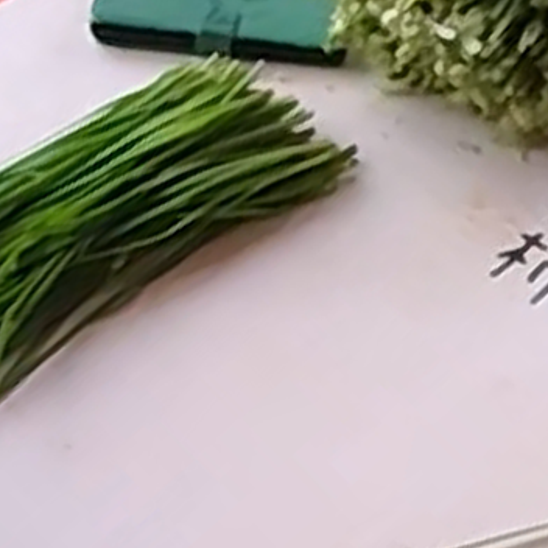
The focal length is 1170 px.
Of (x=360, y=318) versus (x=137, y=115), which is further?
(x=137, y=115)

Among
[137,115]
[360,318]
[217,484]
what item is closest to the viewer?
[217,484]

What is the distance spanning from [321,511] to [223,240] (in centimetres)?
17.8

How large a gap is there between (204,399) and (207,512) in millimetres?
61

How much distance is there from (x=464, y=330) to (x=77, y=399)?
0.19m

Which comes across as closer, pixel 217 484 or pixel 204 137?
pixel 217 484

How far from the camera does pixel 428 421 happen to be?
0.55 metres

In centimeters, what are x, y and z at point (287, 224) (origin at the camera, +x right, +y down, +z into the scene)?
(0.7, -2.6, 64.4)

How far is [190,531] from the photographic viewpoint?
1.662 feet

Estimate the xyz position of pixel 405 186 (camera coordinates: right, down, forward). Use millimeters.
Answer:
(73, -49, 671)

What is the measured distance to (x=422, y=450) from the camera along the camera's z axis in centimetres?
53.7

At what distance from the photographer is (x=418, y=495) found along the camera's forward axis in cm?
52.0

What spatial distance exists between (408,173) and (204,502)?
25.0 centimetres

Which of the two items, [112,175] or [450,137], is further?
[450,137]

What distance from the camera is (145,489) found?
0.52m

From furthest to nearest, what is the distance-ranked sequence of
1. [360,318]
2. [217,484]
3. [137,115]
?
[137,115] > [360,318] > [217,484]

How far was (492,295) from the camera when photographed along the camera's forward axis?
2.017 ft

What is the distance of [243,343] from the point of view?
1.875 ft

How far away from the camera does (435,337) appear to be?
23.07 inches

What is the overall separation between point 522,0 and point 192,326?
0.25 meters

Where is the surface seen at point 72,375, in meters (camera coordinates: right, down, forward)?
(-0.097, 0.049, 0.558)

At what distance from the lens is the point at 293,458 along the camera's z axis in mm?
532

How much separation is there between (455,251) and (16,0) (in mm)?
343
